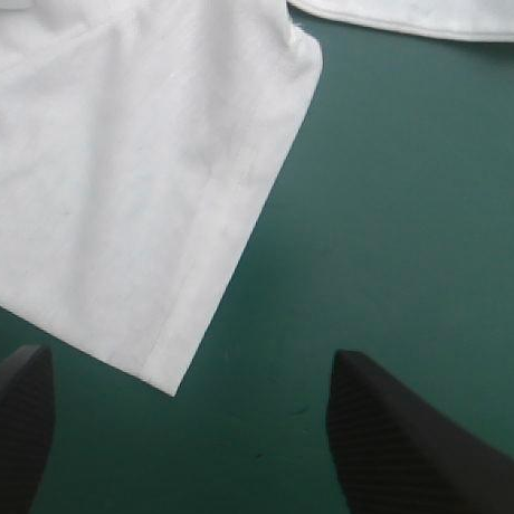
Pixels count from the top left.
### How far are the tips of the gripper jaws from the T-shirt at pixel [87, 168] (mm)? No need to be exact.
171 mm

